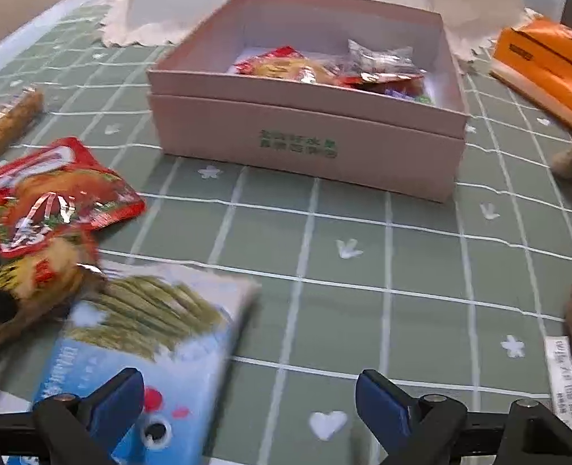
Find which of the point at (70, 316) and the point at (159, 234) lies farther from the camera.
the point at (159, 234)
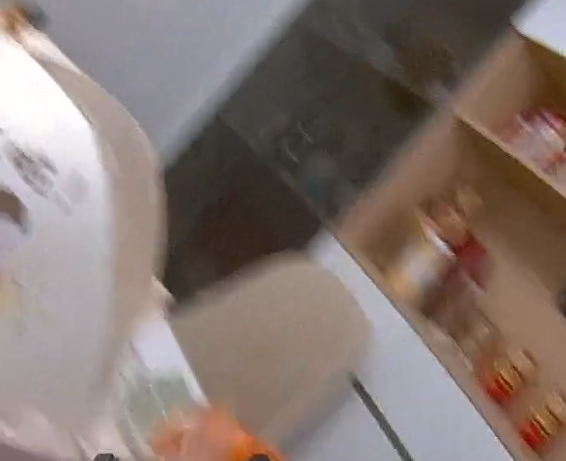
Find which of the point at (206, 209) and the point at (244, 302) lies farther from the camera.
the point at (206, 209)
